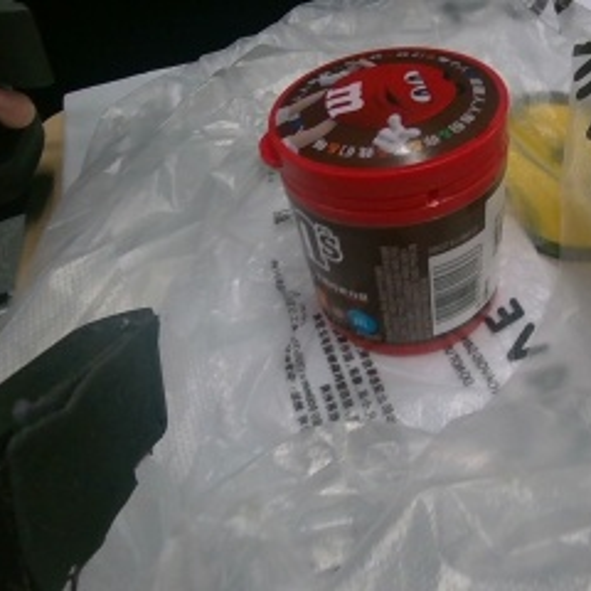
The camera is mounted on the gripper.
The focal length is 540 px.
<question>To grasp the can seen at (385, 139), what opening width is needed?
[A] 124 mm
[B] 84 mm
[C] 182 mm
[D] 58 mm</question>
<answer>[D]</answer>
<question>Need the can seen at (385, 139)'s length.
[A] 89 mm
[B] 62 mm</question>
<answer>[A]</answer>
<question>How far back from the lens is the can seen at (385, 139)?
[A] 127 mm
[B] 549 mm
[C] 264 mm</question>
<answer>[A]</answer>
